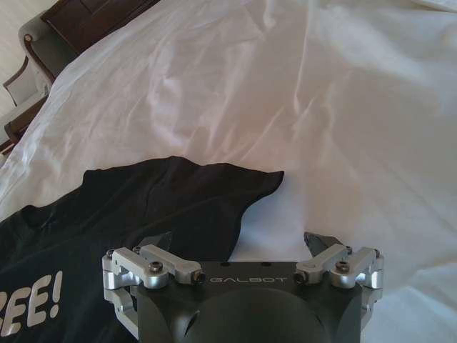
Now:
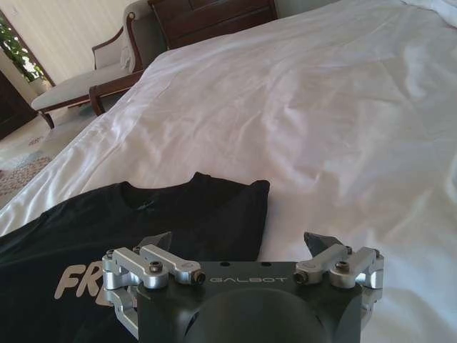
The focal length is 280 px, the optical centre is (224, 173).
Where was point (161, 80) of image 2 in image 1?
[63, 93]
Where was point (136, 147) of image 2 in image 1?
[39, 168]
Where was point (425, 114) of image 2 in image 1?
[276, 41]
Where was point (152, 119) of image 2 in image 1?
[53, 135]
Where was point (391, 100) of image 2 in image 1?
[250, 38]
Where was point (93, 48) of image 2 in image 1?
[5, 85]
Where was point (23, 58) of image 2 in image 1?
out of view
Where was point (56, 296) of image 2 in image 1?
out of view
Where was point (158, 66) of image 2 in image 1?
[61, 80]
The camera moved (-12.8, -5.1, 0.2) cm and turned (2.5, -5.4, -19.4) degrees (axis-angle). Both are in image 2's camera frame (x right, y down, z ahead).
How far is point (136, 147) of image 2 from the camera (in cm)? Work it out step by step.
Match in image 1: (39, 168)
Lens distortion: small
Corrected for the turn = (39, 168) rotated by (-2.5, 5.4, 19.4) degrees = (84, 127)
Disparity in x = 84 - 136 = -52 px
Pixels from centre = 84 - 224 = -140 px
Depth = (focal length * move right - pixels from centre * move ahead) / disparity = (280 * (-12.8) - (-140) * 0.2) / (-52) = (-3584 - (-28)) / (-52) = -3556 / (-52) = 68.4 cm
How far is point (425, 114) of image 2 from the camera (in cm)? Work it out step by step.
Match in image 1: (276, 41)
Lens distortion: small
Corrected for the turn = (276, 41) rotated by (-2.5, 5.4, 19.4) degrees = (342, 81)
Disparity in x = 342 - 425 = -83 px
Pixels from centre = 342 - 224 = 118 px
Depth = (focal length * move right - pixels from centre * move ahead) / disparity = (280 * (-12.8) - 118 * 0.2) / (-83) = (-3584 - 23.6) / (-83) = -3607.6 / (-83) = 43.5 cm
